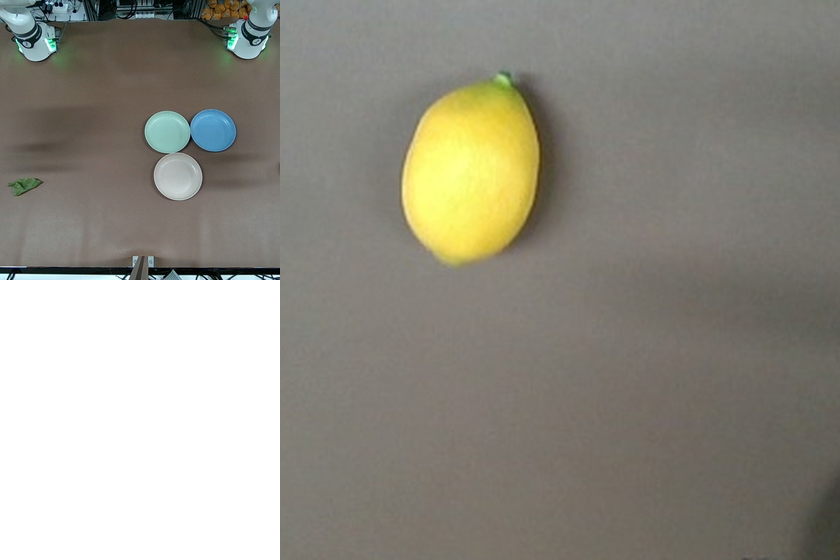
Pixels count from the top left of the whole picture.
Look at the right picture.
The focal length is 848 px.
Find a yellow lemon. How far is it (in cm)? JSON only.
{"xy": [470, 170], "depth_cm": 37.7}
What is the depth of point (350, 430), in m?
0.492
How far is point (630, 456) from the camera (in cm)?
47.0
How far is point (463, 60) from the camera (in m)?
0.420
